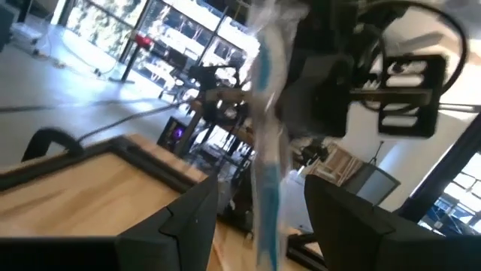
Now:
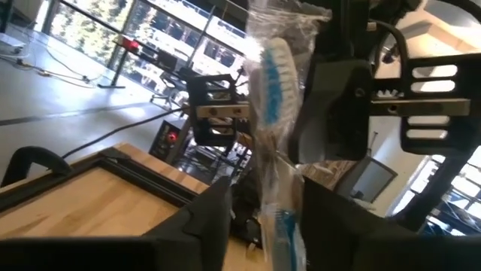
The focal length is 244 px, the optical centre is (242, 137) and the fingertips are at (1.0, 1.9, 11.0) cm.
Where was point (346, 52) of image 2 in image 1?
[334, 48]
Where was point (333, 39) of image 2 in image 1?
[325, 38]
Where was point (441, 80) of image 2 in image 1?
[414, 76]
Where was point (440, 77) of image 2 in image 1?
[411, 73]
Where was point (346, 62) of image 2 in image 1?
[331, 55]
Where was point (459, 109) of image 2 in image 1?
[423, 99]
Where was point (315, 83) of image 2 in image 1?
[304, 71]
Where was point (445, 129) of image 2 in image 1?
[414, 117]
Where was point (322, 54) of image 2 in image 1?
[314, 50]
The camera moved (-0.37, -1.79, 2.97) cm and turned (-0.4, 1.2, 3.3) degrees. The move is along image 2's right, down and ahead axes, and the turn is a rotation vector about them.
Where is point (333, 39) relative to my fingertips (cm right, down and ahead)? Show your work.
Same point in image 1: (325, 38)
Lens distortion: small
Corrected for the turn = (325, 38) rotated by (0.4, -1.2, -3.3) degrees = (314, 32)
Parallax in x = 314 - 333 = -19 px
Pixels from centre = 314 - 242 = 72 px
Depth = (focal length * move right - pixels from centre * move ahead) / parallax = (244 * (-0.37) - 72 * 2.97) / (-19) = (-90.28 - 213.84) / (-19) = -304.12 / (-19) = 16.0 cm
Right of the camera = (x - centre x) * depth / focal length = (333 - 242) * 16.0 / 244 = 6.0 cm
Down from the camera = (y - centre y) * depth / focal length = (39 - 137) * 16.0 / 244 = -6.4 cm
Offset = (right, down, depth) - fingertips = (6.0, -6.4, 16.0) - (1.0, 1.9, 11.0) = (5.0, -8.3, 5.0) cm
Is that point where the fingertips would close? no
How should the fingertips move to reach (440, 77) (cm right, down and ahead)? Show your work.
Same point in image 1: (411, 73)
Lens distortion: small
Corrected for the turn = (411, 73) rotated by (0.4, -1.2, -3.3) degrees = (400, 63)
Parallax in x = 400 - 440 = -40 px
Pixels from centre = 400 - 242 = 158 px
Depth = (focal length * move right - pixels from centre * move ahead) / parallax = (244 * (-0.37) - 158 * 2.97) / (-40) = (-90.28 - 469.26) / (-40) = -559.54 / (-40) = 14.0 cm
Right of the camera: about 11.5 cm
Down from the camera: about -3.5 cm
Offset = (right, down, depth) - fingertips = (11.5, -3.5, 14.0) - (1.0, 1.9, 11.0) = (10.5, -5.4, 3.0) cm
Is that point where the fingertips would close? no
